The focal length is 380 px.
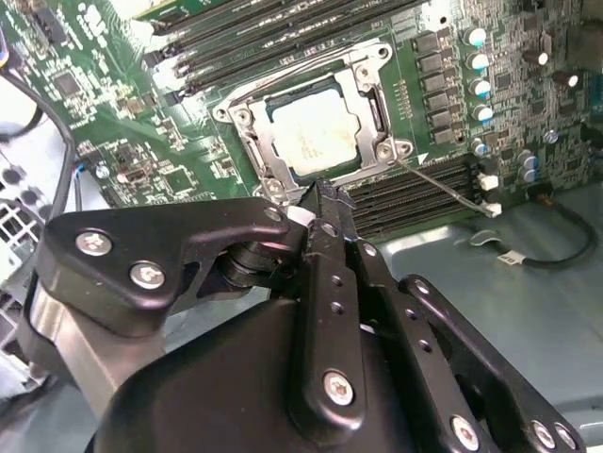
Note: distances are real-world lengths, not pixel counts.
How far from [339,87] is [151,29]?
96mm

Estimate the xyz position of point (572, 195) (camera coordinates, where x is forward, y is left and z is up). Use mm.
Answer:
(230, -170, 18)

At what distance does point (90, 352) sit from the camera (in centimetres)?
6.3

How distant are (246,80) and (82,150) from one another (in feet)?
0.367

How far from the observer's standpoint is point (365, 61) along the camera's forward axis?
19.3 centimetres

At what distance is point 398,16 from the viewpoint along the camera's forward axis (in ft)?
0.606

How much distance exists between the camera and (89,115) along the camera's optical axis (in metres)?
0.215

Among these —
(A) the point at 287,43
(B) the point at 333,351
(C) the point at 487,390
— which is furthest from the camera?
(A) the point at 287,43

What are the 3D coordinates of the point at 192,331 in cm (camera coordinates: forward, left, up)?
(25.4, 7.3, -7.3)

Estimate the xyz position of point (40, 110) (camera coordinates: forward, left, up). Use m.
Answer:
(0.218, 0.152, 0.067)

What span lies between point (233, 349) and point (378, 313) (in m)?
0.042

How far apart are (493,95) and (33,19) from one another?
9.66 inches

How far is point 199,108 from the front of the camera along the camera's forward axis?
0.212 m

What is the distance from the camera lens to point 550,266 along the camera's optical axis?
197 mm

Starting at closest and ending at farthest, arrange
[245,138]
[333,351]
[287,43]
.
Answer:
[333,351] < [287,43] < [245,138]

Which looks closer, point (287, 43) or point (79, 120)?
point (287, 43)

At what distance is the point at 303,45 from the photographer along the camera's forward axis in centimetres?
19.0

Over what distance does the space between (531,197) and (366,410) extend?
0.759ft

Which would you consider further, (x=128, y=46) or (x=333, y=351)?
(x=128, y=46)

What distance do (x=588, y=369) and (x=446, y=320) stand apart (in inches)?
3.92

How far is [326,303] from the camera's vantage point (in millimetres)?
82

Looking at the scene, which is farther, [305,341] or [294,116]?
[294,116]

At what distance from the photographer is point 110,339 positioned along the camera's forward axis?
0.066 metres
